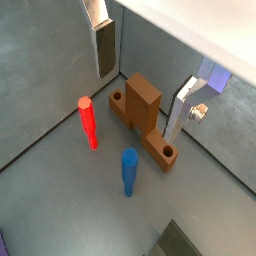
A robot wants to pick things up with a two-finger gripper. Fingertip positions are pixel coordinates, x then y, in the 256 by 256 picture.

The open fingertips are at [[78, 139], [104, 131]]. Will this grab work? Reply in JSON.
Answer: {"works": false, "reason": "misses"}

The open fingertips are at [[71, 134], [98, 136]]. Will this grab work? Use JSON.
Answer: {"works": false, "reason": "misses"}

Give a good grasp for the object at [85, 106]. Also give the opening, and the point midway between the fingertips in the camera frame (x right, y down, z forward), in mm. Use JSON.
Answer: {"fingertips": [[75, 122], [99, 114]], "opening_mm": 44, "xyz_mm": [-66, -14, 281]}

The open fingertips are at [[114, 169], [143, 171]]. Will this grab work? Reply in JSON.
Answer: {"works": true}

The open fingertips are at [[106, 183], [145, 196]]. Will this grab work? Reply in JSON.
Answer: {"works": false, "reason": "slips"}

